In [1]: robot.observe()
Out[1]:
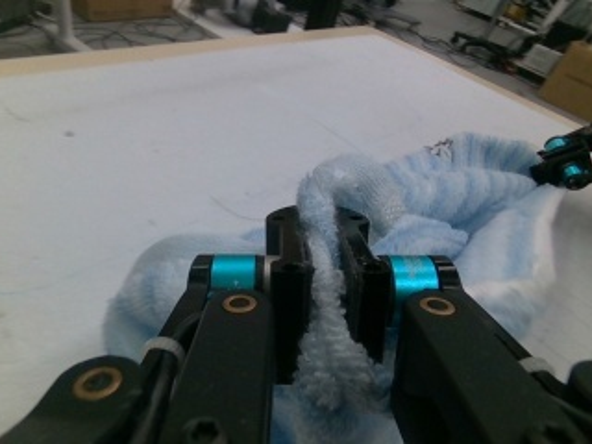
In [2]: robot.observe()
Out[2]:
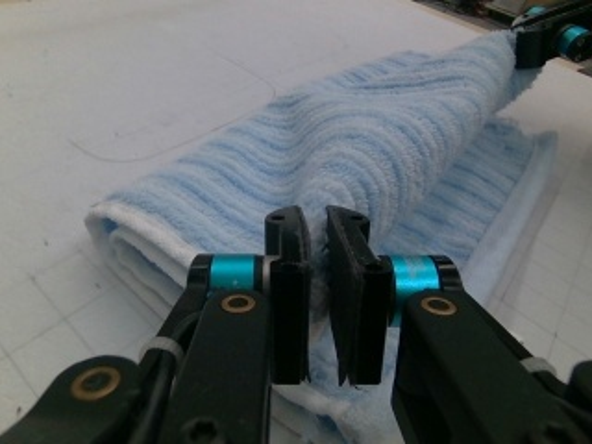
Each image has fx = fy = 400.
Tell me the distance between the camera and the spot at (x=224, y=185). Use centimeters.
17.9 centimetres
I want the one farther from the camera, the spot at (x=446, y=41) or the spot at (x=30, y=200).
The spot at (x=446, y=41)
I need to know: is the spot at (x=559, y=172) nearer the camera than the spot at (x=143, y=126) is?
No
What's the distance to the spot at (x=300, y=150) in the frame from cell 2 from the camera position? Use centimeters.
19.8 centimetres
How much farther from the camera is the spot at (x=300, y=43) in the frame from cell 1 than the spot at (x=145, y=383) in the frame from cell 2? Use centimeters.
45.9 centimetres
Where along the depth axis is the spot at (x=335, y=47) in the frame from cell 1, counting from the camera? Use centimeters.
53.6 centimetres
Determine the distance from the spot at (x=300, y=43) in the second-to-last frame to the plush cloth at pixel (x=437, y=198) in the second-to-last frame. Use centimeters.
35.9 centimetres
